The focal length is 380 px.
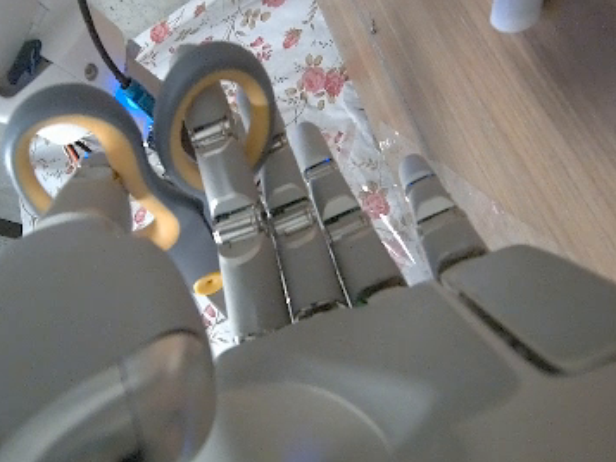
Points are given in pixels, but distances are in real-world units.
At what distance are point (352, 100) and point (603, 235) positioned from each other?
64.9 centimetres

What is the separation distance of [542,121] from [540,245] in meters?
0.085

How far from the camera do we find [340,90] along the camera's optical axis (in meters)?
0.806

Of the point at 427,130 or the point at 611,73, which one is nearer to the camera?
the point at 611,73

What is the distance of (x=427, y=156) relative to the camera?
43.4 cm

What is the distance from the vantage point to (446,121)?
13.37 inches

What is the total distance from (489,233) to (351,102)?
1.703ft

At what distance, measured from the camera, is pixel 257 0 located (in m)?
0.874

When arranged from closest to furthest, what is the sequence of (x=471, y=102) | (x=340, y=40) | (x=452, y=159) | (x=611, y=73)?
(x=611, y=73) < (x=471, y=102) < (x=452, y=159) < (x=340, y=40)

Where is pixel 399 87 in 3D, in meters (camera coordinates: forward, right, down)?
(0.435, 0.098, -0.147)

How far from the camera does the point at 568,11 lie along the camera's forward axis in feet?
0.525

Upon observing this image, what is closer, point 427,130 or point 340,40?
point 427,130

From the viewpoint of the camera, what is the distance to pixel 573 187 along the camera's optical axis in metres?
0.204

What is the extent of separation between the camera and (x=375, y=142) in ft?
2.499

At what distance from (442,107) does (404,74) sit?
0.086 meters

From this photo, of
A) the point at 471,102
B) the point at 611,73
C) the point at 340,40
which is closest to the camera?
the point at 611,73

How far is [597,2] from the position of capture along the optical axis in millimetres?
146

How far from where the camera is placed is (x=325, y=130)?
79.2cm

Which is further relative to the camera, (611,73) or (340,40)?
(340,40)

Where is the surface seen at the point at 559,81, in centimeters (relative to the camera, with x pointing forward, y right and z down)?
(18.1, 10.9, -6.0)

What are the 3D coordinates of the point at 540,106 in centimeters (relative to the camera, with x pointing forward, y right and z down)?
(20.2, 11.3, -5.7)

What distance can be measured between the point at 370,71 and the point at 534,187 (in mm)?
366

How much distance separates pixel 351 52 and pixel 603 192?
0.530m
